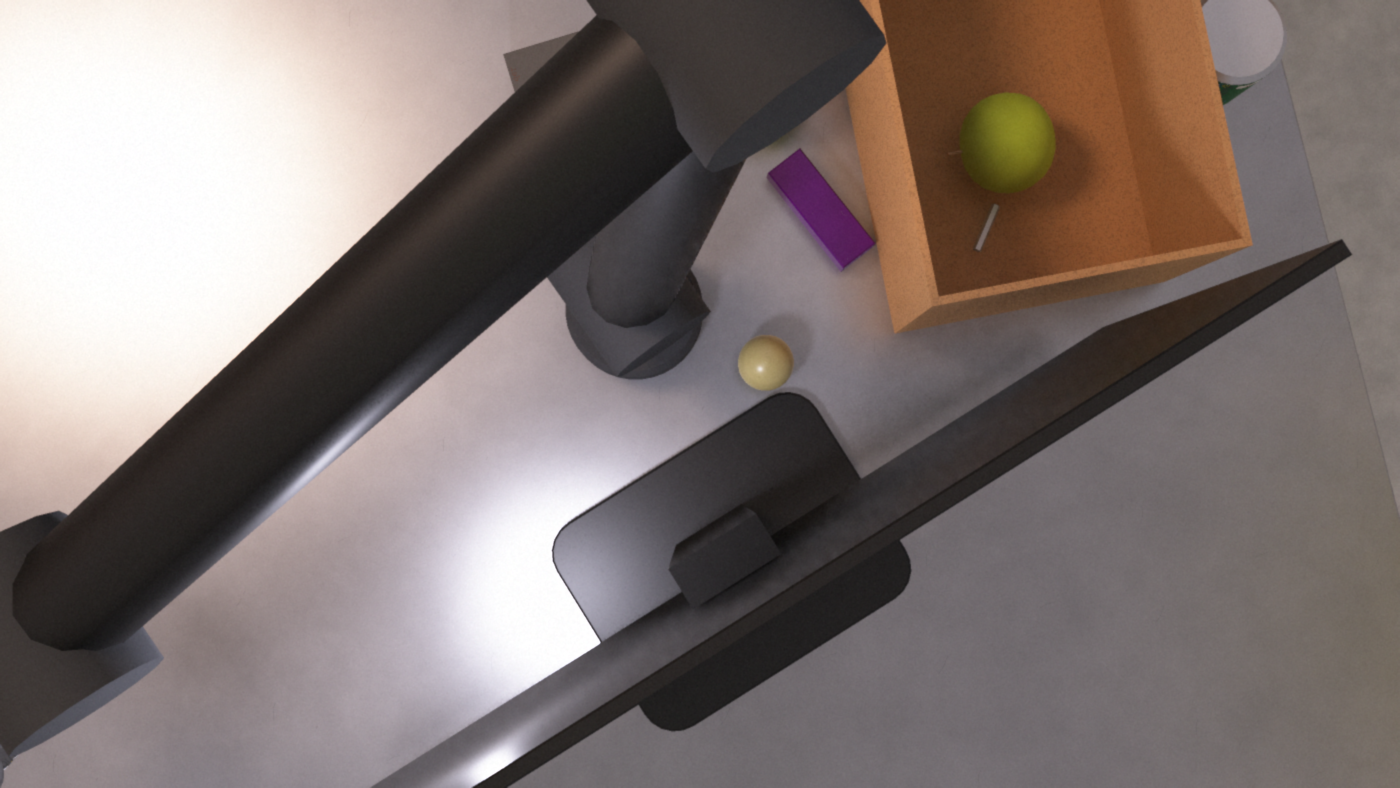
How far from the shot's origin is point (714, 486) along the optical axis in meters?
1.042

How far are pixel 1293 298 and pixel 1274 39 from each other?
0.205 metres

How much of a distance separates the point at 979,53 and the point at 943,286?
17.4 centimetres

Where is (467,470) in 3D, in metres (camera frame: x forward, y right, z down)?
(1.052, -0.168, 0.055)

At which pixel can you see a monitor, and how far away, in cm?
(818, 548), 69.4 cm

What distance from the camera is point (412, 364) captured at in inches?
21.33

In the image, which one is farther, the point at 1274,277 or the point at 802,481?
the point at 802,481

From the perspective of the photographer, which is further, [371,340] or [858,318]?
[858,318]

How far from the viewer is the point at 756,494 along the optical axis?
1.041 m

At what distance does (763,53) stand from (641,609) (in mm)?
642

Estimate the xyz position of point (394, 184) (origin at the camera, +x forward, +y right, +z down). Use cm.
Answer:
(106.4, -22.3, -15.3)

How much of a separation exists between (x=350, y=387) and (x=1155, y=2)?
65.0 centimetres

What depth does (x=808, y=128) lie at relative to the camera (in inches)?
41.98

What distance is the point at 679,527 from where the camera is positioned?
104.0cm

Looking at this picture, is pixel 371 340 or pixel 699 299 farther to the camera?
pixel 699 299

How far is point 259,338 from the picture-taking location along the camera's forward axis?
0.562 meters

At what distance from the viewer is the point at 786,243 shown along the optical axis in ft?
3.483

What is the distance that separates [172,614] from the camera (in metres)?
1.046
